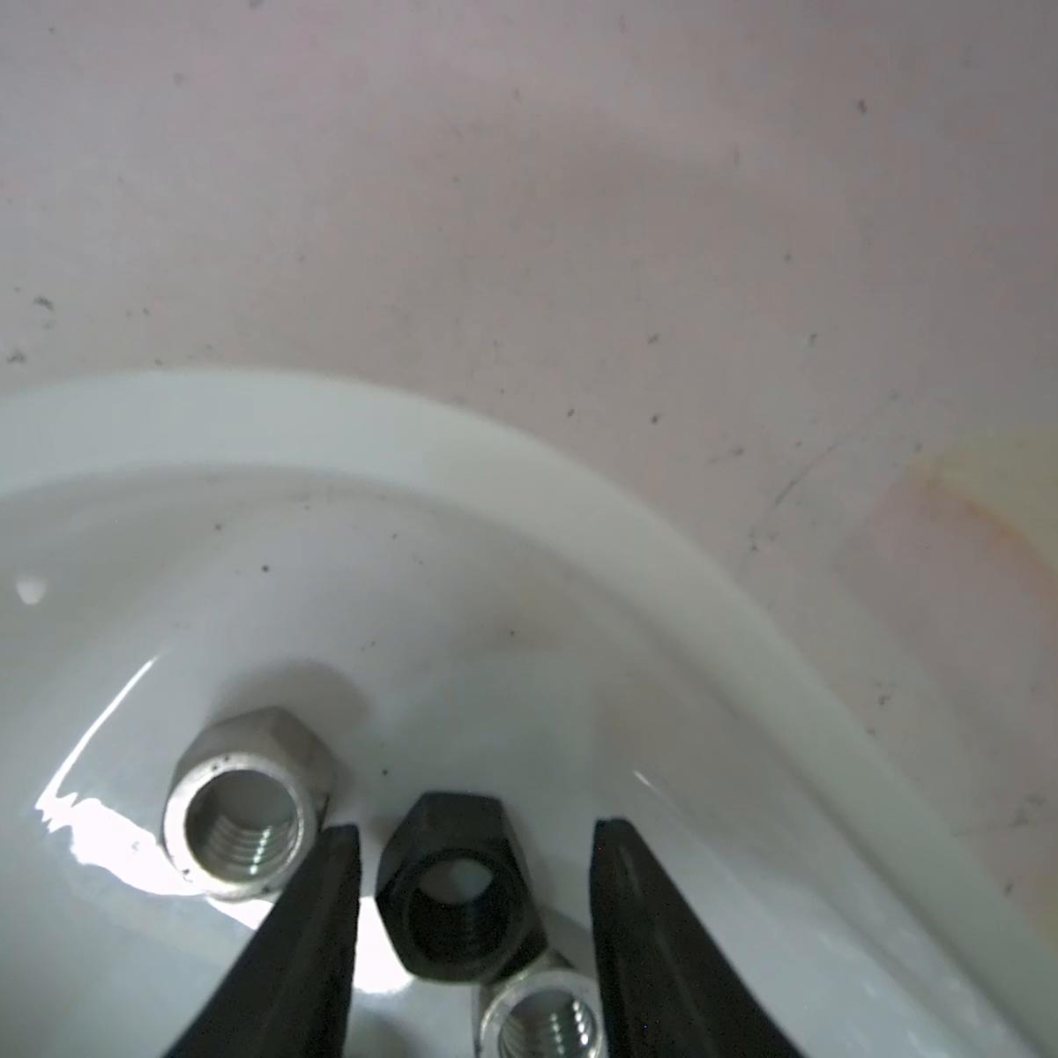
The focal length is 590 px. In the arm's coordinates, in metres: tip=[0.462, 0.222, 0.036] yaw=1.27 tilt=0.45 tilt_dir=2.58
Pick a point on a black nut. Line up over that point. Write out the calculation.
Black nut: at (464, 935)
Spot straight below the gripper: (473, 859)
Gap right in the image ≈ -0.001 m
Gap up in the image ≈ -0.013 m
Image right, in the arm's axes = (cos(yaw), sin(yaw)) = (cos(1.27), sin(1.27)) = (0.296, 0.955)
Image up, in the arm's axes = (-sin(yaw), cos(yaw)) = (-0.955, 0.296)
Move = gap right · image right + gap up · image up = -0.001 · (0.296, 0.955) + (-0.013) · (-0.955, 0.296) = (0.012, -0.005) m
Target = tip + move = (0.462, 0.222) + (0.012, -0.005) = (0.474, 0.217) m
Distance to move = √(0.012² + (-0.005)²) = 0.013 m
Lined up before the move (within 0.02 m)? 0.013 < 0.02, so yes
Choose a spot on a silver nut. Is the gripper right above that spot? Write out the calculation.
Silver nut: at (252, 777)
Spot straight below the gripper: (473, 859)
Gap right in the image ≈ -0.036 m
Gap up in the image ≈ 0.011 m
Image right, in the arm's axes = (cos(yaw), sin(yaw)) = (cos(1.27), sin(1.27)) = (0.296, 0.955)
Image up, in the arm's axes = (-sin(yaw), cos(yaw)) = (-0.955, 0.296)
Move = gap right · image right + gap up · image up = -0.036 · (0.296, 0.955) + 0.011 · (-0.955, 0.296) = (-0.021, -0.031) m
Target = tip + move = (0.462, 0.222) + (-0.021, -0.031) = (0.441, 0.191) m
Distance to move = √((-0.021)² + (-0.031)²) = 0.037 m
Lined up (within 0.02 m)? 0.037 ≥ 0.02, so no
